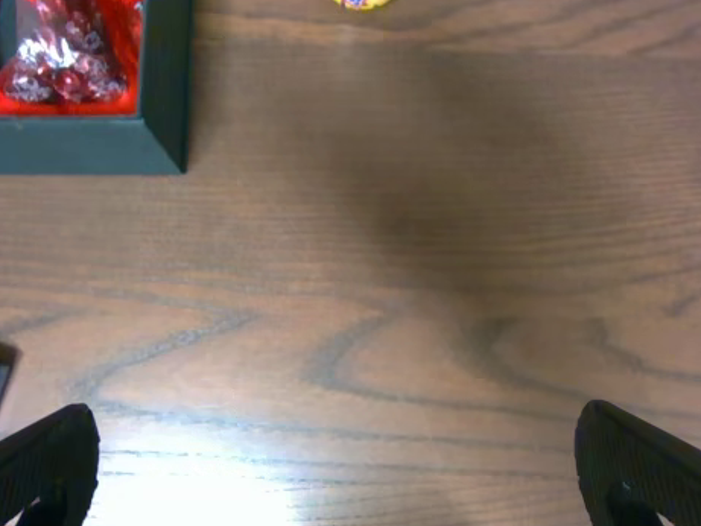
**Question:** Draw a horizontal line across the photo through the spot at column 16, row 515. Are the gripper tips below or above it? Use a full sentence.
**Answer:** The gripper tips appear above the spot at column 16, row 515 in the photo.

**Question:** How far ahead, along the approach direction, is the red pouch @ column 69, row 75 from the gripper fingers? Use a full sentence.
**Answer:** Projected onto the approach axis, the distance from the fingertips to the red pouch @ column 69, row 75 comes to 8.7 inches.

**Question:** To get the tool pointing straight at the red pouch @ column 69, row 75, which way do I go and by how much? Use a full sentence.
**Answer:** In its own frame, the gripper should go toward the red pouch @ column 69, row 75 by 5.8 inches to the left and 2.0 inches up.

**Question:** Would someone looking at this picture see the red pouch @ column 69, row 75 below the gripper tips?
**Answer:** No.

